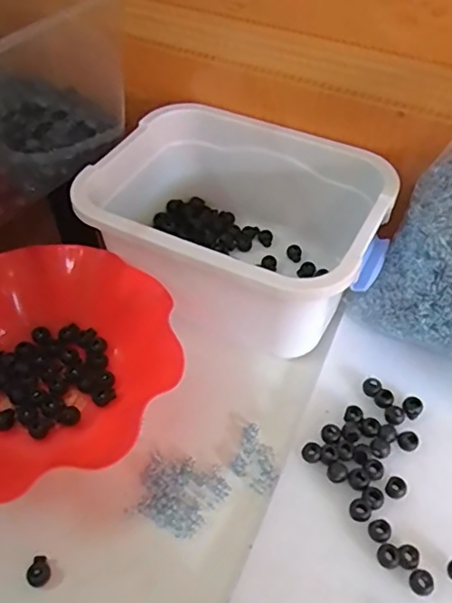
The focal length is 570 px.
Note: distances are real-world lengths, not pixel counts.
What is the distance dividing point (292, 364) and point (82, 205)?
0.227 meters

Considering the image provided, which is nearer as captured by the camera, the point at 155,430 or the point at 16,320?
the point at 155,430

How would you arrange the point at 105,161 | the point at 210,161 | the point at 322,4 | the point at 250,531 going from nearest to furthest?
the point at 250,531 < the point at 322,4 < the point at 105,161 < the point at 210,161

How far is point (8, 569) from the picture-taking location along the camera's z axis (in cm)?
39.9

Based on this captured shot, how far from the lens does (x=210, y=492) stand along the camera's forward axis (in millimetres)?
432

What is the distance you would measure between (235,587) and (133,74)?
466mm

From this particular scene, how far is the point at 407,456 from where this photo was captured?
1.427 ft

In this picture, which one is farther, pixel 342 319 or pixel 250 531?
pixel 342 319

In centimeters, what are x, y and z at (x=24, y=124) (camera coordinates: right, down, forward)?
(-19.8, -17.5, 56.3)

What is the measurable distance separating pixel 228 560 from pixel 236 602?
2.8cm

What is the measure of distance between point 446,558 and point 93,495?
25.4 centimetres

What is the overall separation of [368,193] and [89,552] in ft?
1.214

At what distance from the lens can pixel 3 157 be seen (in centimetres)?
49.0

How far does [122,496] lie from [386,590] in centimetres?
19.6

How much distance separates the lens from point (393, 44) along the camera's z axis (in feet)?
1.450

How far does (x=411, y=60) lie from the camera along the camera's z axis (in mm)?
445

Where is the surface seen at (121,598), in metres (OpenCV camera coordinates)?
(-0.071, 0.201, 0.387)

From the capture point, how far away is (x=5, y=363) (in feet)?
1.653

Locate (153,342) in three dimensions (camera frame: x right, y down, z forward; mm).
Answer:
(-59, 33, 461)

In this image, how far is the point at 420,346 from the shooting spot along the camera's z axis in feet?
1.650

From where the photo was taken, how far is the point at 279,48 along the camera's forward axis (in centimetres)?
49.7

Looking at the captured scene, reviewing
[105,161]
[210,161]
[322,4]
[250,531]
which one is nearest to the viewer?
[250,531]

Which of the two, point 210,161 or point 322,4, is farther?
point 210,161
